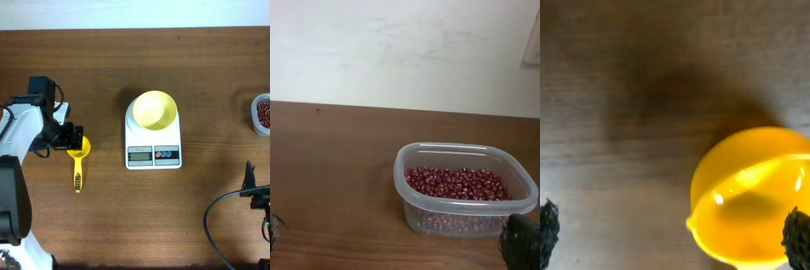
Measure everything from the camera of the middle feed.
What distance is the beans located at <456, 182> from the robot's fingertips, in inches? Tell me briefly. Answer: Approximately 9.6 inches.
